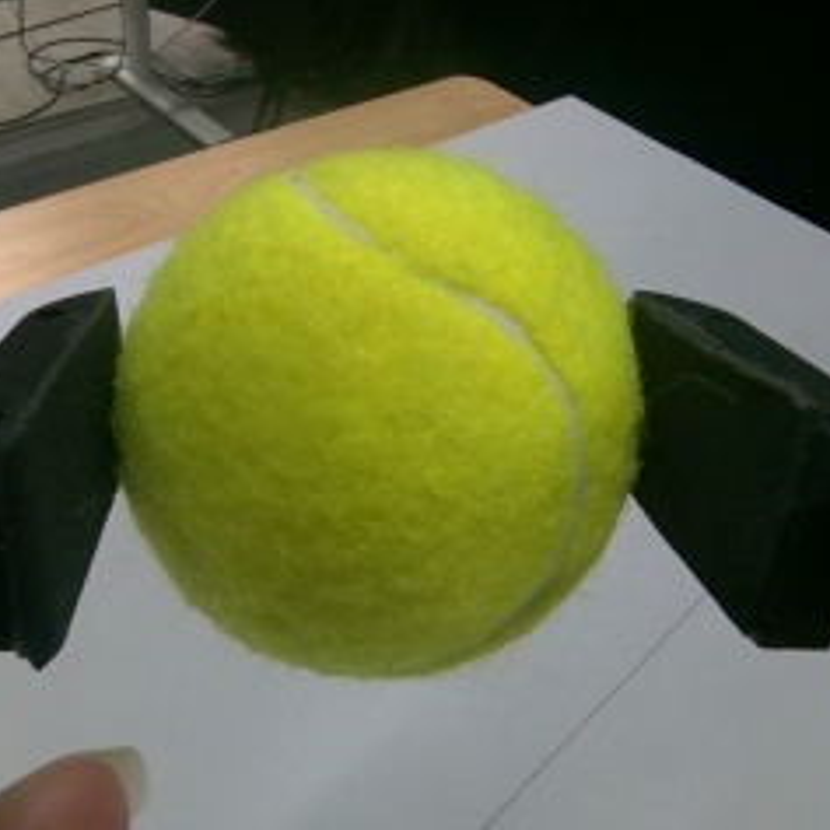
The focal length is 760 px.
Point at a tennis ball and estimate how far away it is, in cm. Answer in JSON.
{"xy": [379, 386], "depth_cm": 8.1}
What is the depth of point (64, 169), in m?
1.66
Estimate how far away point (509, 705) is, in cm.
24.7
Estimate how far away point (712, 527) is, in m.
0.09
